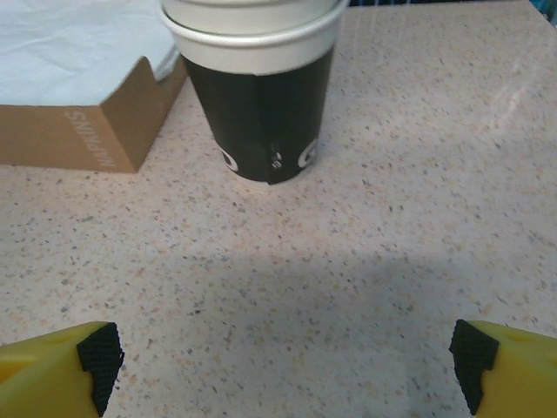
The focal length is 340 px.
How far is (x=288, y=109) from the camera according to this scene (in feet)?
0.556

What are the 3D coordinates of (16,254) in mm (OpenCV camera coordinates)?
(-162, 26, 208)

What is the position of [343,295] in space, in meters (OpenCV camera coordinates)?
(0.034, 0.045, 0.183)

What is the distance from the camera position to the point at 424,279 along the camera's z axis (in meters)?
0.186

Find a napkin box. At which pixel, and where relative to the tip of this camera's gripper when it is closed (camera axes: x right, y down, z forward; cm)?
(78, 131), offset (-12.9, -8.6, 12.2)

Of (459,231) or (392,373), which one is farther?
(459,231)

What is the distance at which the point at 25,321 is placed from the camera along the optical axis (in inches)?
7.18

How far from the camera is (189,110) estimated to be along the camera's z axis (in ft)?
0.927

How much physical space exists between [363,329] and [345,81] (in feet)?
0.702

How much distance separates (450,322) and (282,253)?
95mm

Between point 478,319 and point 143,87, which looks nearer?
point 478,319

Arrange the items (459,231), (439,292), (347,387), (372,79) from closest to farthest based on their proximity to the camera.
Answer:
(347,387) < (439,292) < (459,231) < (372,79)

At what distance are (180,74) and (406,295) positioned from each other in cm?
25.3

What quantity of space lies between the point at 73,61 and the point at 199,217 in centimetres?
15.7

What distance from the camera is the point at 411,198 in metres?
0.219

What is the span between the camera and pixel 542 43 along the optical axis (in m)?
0.317

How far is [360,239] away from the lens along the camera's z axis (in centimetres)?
20.2

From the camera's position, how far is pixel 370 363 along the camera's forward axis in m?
0.162
